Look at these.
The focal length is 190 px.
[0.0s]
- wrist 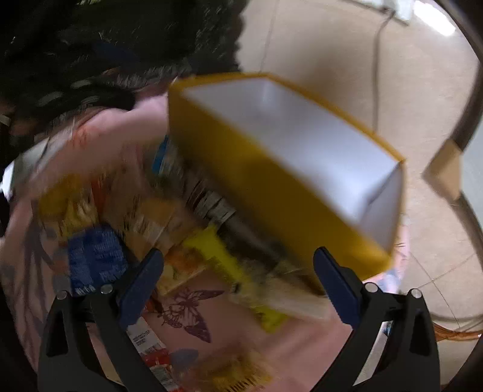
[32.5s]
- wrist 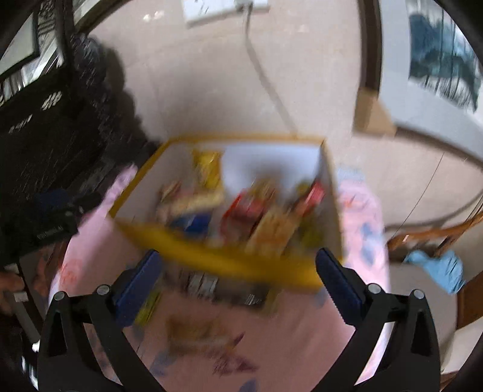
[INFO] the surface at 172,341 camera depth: 20.5 centimetres
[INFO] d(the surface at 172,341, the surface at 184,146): 38.1 centimetres
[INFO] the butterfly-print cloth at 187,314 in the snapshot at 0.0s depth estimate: 16.4 centimetres
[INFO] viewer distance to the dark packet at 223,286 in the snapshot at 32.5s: 23.3 centimetres
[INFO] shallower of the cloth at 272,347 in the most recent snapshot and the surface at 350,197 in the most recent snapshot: the cloth at 272,347 in the most recent snapshot
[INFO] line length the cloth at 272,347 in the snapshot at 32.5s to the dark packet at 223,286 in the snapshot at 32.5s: 11.5 centimetres
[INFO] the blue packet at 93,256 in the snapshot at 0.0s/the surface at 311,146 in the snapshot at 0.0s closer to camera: the blue packet at 93,256 in the snapshot at 0.0s
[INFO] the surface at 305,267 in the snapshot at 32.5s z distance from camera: 16.6 centimetres
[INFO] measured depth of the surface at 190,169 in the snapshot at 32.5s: 42.9 centimetres
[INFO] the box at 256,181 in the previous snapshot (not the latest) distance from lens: 17.1 centimetres
